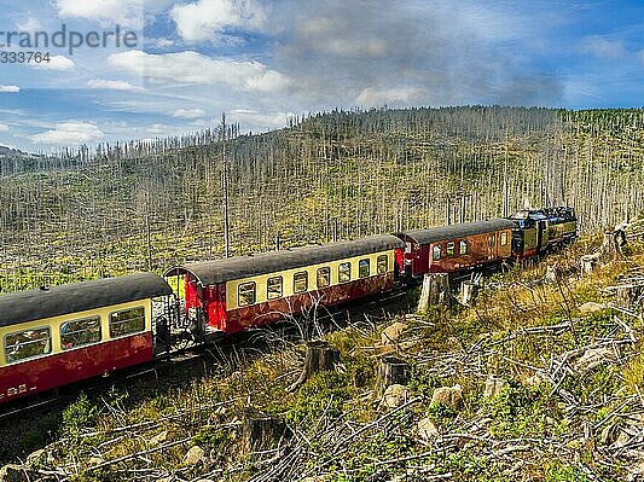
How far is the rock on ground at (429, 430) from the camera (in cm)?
664.1
